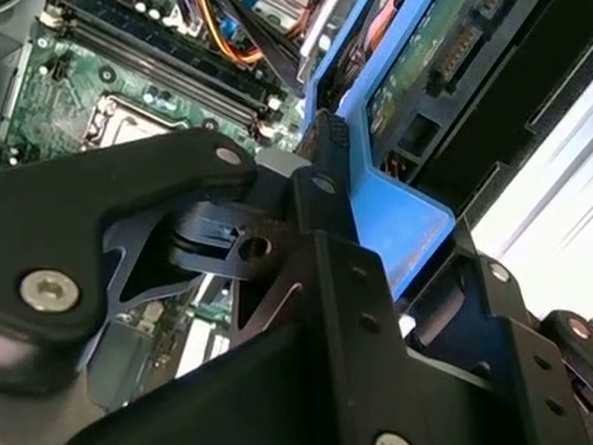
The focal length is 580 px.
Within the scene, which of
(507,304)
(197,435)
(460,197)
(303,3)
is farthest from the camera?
(303,3)

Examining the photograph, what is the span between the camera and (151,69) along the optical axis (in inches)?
15.18

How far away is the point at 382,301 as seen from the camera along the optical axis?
0.088 m

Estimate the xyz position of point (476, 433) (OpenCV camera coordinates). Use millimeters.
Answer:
(26, 30, 81)

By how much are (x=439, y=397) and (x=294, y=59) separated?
10.43 inches

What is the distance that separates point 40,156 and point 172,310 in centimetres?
15.5

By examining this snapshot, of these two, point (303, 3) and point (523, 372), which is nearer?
point (523, 372)

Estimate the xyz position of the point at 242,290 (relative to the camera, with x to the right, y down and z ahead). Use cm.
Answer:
(-1.0, 1.3, 11.1)

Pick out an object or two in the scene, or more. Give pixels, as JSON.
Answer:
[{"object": "disk", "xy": [457, 5]}]

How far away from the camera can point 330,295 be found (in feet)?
0.274

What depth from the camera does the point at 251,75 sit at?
38.5cm

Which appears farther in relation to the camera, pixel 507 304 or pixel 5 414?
pixel 507 304

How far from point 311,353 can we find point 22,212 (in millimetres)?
42

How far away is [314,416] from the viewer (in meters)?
0.072

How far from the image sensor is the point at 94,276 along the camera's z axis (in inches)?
2.91

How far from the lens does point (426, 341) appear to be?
0.126m

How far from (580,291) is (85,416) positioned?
50.0cm

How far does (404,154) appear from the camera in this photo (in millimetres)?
140
